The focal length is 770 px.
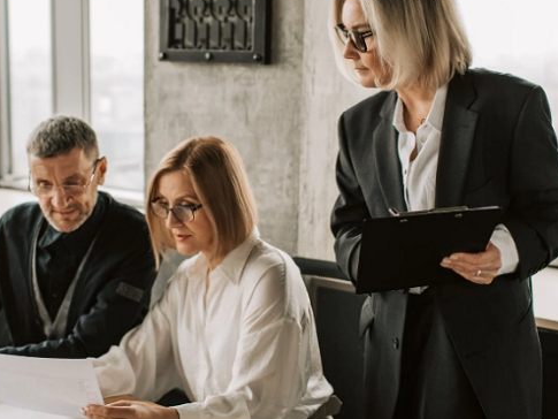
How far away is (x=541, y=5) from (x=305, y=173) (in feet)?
3.37

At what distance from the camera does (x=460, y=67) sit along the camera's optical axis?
65.4 inches

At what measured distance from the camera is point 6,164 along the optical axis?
4.50 m

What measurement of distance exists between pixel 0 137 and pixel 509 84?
3.56 metres

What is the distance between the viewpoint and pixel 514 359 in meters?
1.64

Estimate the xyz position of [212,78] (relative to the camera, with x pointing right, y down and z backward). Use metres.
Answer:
(-0.28, -0.54, -3.18)

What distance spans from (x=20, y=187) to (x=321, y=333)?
2471 millimetres

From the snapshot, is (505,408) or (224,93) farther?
(224,93)

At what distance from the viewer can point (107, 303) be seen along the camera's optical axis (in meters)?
2.03

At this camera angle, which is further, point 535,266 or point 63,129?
point 63,129

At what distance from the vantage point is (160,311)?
195cm

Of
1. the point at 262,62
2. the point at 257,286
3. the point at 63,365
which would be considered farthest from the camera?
the point at 262,62

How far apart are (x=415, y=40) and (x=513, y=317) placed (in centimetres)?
61

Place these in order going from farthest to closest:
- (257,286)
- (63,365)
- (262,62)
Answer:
(262,62)
(257,286)
(63,365)

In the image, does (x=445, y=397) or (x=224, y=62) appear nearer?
(x=445, y=397)

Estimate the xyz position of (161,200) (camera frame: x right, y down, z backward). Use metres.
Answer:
(-0.29, -0.02, -1.86)

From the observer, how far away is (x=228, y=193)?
1.85 m

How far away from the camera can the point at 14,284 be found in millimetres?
2262

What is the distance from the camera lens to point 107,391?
1.79m

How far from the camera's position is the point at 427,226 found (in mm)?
1446

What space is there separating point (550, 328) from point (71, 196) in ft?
4.58

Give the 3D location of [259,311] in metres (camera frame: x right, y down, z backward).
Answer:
(-0.04, 0.23, -1.75)

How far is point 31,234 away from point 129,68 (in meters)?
1.80
